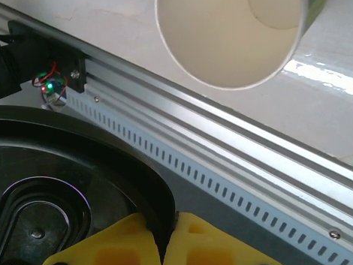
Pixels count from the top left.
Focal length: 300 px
What's the depth to the spot at pixel x=26, y=216 in inches?
Answer:
Approximately 3.9 in.
What's the depth to the spot at pixel x=99, y=33 in inches?
Answer:
Approximately 15.0 in.
What's the depth to the round black lid near x=32, y=191 in inches?
Answer:
Approximately 3.8 in.
What's the depth to the spot at pixel x=154, y=192 in inches?
Answer:
Approximately 3.2 in.
What's the depth to the spot at pixel x=89, y=88 in inches?
Answer:
Approximately 17.9 in.
What's the depth to the spot at pixel x=146, y=225 in inches?
Answer:
Approximately 3.2 in.
Tell me the distance from the viewpoint to the spot at pixel x=269, y=32. Give it in inches.
Answer:
Approximately 9.7 in.
